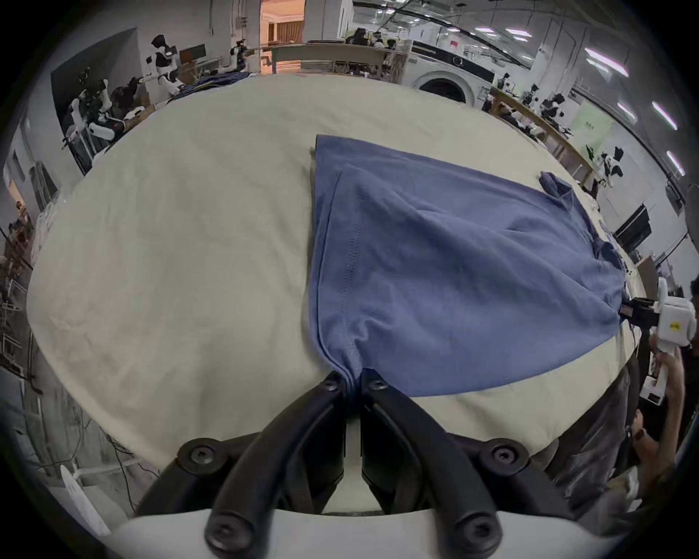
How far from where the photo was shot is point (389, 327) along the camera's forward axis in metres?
0.129

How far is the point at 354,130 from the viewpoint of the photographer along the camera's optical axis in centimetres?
23.6

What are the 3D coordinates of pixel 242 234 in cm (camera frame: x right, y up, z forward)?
(-8.1, 3.5, 14.1)

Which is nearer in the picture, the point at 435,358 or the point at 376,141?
the point at 435,358

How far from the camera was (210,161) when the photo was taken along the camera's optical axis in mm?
178

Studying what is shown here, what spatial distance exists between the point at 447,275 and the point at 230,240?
0.550 feet

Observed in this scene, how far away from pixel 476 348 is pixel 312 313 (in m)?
0.125

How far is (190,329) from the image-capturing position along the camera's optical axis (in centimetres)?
11.3

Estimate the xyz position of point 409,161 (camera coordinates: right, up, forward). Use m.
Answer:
(0.060, 0.120, 0.181)

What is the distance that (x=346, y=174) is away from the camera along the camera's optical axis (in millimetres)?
152

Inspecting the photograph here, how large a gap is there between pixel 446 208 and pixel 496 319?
107mm

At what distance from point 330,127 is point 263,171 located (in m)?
0.133

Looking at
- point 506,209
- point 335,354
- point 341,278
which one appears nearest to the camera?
point 335,354

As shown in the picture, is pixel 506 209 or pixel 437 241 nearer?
pixel 437 241

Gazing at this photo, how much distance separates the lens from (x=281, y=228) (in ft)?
0.492

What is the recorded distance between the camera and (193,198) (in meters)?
0.149

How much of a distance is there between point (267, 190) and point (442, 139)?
0.963 feet

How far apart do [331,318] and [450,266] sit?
99 millimetres

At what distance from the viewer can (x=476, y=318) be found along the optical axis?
0.143m

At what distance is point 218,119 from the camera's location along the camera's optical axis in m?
0.243

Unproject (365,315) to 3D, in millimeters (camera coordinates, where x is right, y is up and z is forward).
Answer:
(10, -22, 130)

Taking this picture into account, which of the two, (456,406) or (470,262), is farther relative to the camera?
(470,262)

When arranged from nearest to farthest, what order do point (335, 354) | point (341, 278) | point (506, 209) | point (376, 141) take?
point (335, 354), point (341, 278), point (506, 209), point (376, 141)
